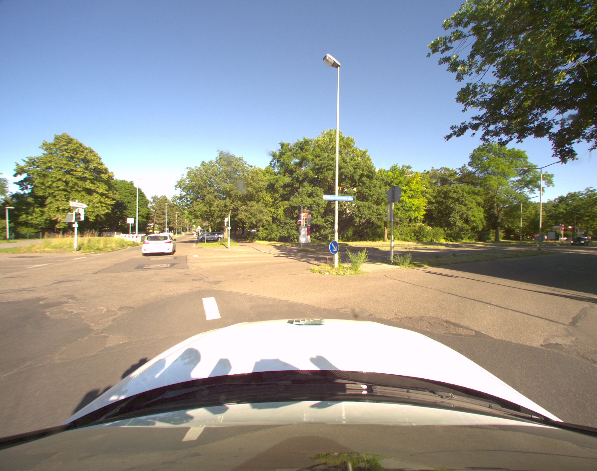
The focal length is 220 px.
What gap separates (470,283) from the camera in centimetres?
754

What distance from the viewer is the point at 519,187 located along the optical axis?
52.1 m

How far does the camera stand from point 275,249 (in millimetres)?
21850

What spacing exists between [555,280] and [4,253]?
28934mm

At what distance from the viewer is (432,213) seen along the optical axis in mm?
49923

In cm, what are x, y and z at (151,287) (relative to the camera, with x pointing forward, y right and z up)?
(607, -412, -144)

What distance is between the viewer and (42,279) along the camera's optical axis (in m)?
7.05

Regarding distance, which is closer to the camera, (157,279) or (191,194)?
(157,279)

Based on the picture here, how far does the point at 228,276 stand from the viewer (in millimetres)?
7842

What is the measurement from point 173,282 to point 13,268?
7.63 m

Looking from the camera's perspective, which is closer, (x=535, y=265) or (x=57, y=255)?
(x=535, y=265)

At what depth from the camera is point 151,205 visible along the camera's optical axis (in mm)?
68011

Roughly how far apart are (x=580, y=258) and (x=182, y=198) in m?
37.9

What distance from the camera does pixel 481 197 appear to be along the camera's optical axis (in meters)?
48.1

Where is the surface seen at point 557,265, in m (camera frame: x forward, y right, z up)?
(13.03, 14.89, -1.79)

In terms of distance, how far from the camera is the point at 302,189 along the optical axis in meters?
32.3

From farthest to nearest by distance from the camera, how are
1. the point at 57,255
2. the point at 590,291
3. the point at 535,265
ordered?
the point at 57,255 > the point at 535,265 > the point at 590,291

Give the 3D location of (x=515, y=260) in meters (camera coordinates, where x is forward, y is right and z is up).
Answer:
(15.16, 14.42, -1.74)

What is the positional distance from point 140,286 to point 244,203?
2366 centimetres

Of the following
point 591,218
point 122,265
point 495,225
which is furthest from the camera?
point 591,218

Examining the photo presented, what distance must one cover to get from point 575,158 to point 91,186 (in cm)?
5928

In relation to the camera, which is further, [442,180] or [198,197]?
[442,180]

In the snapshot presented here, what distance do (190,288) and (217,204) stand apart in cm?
2104
